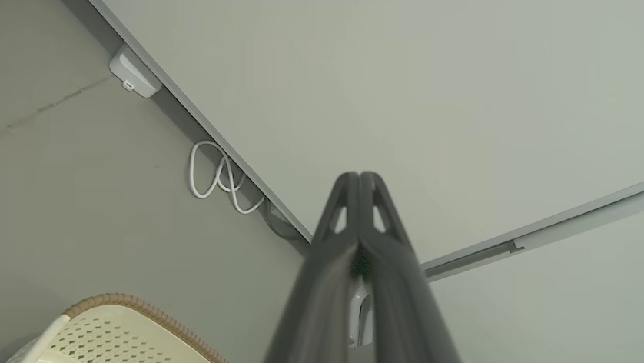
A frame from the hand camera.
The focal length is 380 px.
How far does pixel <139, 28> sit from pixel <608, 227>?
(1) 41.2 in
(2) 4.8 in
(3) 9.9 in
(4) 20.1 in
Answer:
1
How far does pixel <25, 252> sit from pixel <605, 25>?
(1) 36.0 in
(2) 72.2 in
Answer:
1
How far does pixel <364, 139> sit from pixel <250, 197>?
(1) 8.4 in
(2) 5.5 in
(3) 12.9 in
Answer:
3
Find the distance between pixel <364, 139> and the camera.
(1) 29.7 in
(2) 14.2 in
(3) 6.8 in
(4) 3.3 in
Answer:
1
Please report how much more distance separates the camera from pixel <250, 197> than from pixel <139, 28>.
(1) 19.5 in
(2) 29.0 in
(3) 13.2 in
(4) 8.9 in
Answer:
4
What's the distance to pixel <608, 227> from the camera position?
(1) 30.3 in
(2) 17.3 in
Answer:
1
